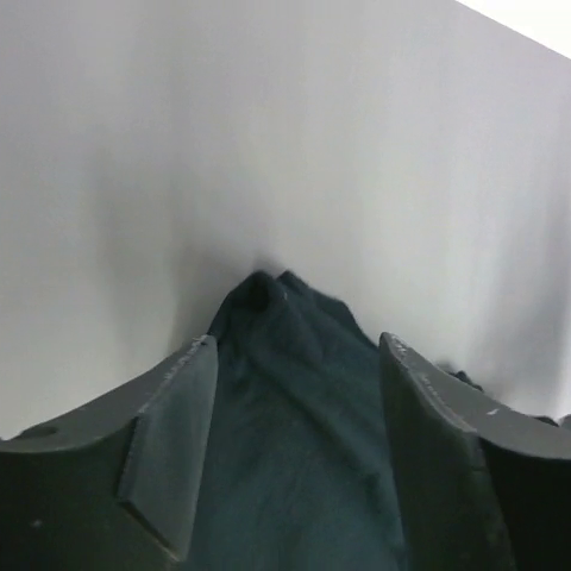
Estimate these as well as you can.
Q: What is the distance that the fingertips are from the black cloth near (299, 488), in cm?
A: 12.2cm
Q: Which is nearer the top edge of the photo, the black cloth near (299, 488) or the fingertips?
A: the fingertips
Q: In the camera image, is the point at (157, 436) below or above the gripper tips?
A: below
